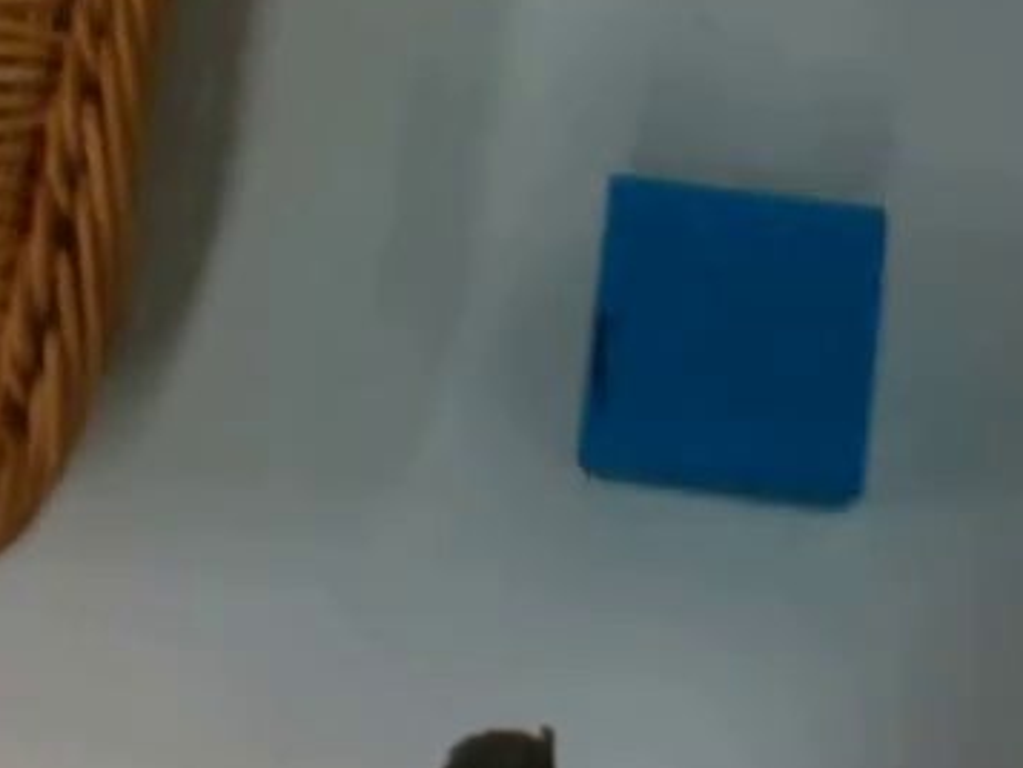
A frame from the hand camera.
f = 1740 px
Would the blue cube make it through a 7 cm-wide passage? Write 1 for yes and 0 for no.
1
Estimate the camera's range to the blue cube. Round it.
30 cm
